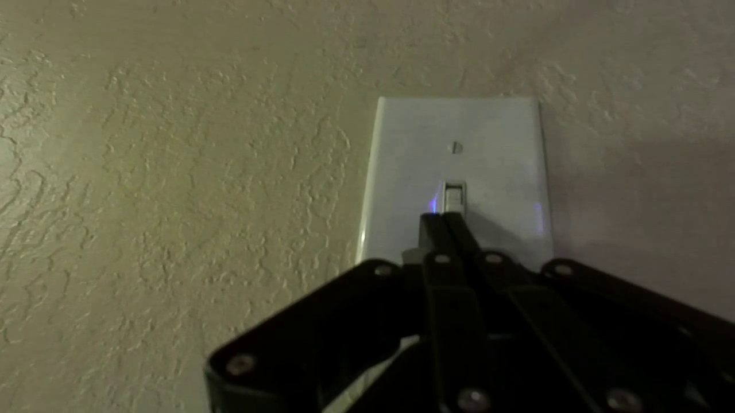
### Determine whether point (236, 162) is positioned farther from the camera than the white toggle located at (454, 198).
yes

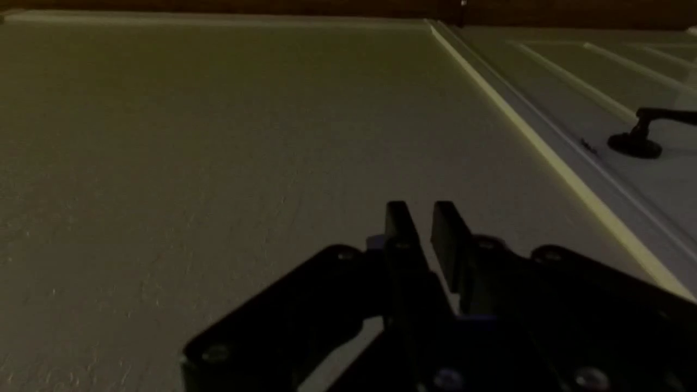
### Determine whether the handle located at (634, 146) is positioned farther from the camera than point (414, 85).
no

